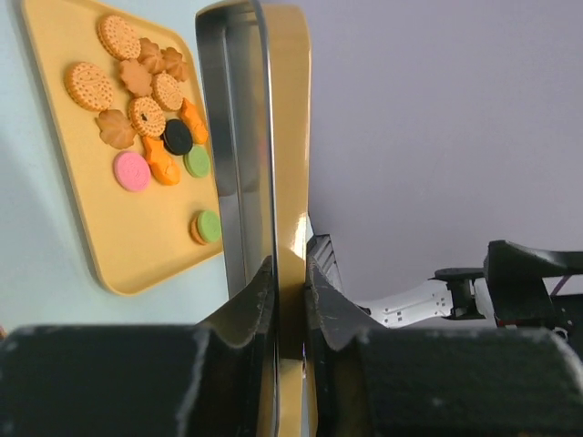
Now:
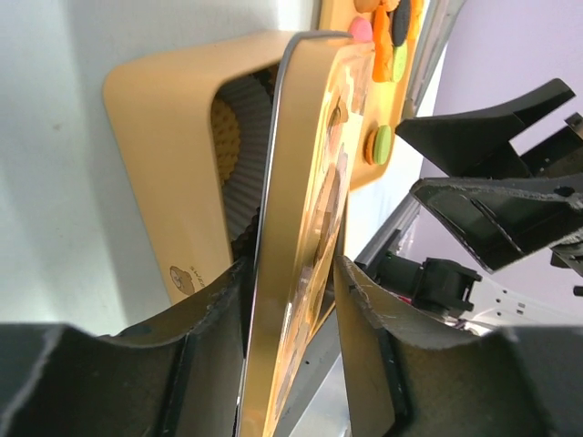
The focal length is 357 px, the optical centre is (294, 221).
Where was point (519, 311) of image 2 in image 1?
[399, 318]
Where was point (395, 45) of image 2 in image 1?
[181, 154]
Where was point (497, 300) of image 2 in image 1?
[383, 315]
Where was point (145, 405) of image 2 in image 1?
on the gripper
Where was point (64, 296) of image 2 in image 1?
out of view
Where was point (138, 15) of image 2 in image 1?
out of view
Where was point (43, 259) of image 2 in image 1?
out of view
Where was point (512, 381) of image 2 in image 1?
on the gripper
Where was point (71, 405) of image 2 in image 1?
on the gripper
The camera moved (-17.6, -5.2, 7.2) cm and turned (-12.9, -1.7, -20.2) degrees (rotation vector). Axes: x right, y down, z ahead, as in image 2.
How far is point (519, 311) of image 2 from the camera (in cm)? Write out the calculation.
Match in image 1: (399, 318)
Lens distortion: small
With the camera's turn undone = (399, 318) rotated by (12.9, 1.7, 20.2) degrees = (381, 268)
Disparity in x = 381 − 519 = -138 px
Pixels from centre = 381 − 294 = 87 px
Depth = (focal length × move right − pixels from centre × move ahead) ÷ disparity = (357 × (-17.6) − 87 × 7.2) ÷ (-138) = (-6283.2 − 626.4) ÷ (-138) = -6909.6 ÷ (-138) = 50.1 cm
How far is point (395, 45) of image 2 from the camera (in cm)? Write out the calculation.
Match in image 1: (181, 154)
Lens distortion: small
With the camera's turn undone = (181, 154) rotated by (12.9, 1.7, 20.2) degrees = (230, 31)
Disparity in x = 230 − 395 = -165 px
Pixels from centre = 230 − 294 = -64 px
Depth = (focal length × move right − pixels from centre × move ahead) ÷ disparity = (357 × (-17.6) − (-64) × 7.2) ÷ (-165) = (-6283.2 − (-460.8)) ÷ (-165) = -5822.4 ÷ (-165) = 35.3 cm
